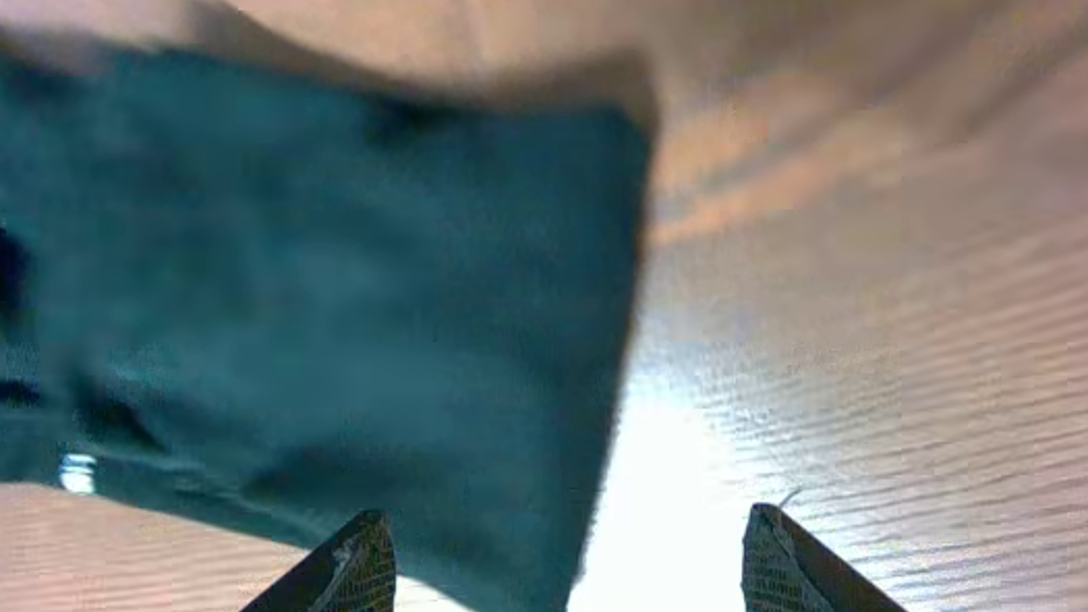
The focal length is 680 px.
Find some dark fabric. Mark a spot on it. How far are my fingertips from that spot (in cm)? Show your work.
Where the fingertips would meet: pixel (562, 561), depth ≈ 9.5 cm
Dark fabric: pixel (272, 279), depth ≈ 22.2 cm
Ahead = object depth - fingertip depth = 22.2 - 9.5 = 12.7 cm
Right of the fingertips ≈ -9.6 cm
Down from the fingertips ≈ -4.7 cm
Straight-line distance = √(ahead² + right² + down²) = √(12.7² + (-9.6)² + (-4.7)²) = 16.6 cm
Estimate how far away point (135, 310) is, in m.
0.24
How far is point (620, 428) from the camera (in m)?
0.22
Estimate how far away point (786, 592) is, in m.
0.08
